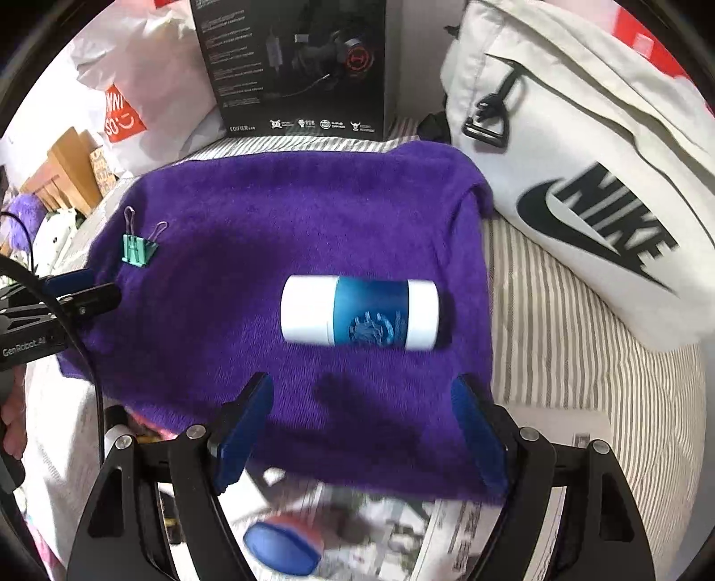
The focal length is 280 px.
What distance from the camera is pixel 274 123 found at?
0.262m

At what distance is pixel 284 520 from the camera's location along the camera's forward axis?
111mm

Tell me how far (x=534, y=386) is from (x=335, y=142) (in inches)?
11.59

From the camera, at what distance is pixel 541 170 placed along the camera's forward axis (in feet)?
0.453

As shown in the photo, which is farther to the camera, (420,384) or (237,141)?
(237,141)

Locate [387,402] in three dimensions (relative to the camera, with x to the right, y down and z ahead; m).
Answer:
(0.013, 0.051, 0.138)

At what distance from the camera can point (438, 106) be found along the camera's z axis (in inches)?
10.87

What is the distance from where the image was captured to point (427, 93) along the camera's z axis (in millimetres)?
264

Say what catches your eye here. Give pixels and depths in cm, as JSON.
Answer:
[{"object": "towel", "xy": [313, 210], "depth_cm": 20.3}, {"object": "grey-and-white striped bed sheet", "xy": [559, 322], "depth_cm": 16.1}, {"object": "white-and-blue cylindrical plastic bottle", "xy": [360, 316], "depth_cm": 12.6}, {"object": "pale grey fabric waist bag", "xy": [581, 179], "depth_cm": 12.0}]

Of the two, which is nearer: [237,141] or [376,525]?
[376,525]

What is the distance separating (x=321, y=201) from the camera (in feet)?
0.677

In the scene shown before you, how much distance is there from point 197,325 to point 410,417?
5.75 inches

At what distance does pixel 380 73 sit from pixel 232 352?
266 millimetres

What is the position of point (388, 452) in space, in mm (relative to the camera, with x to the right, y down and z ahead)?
(13, 75, 125)

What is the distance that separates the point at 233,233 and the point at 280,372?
122 mm

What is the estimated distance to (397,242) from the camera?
0.187 m

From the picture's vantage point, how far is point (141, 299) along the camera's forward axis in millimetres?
172

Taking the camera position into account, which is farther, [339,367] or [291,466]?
[339,367]
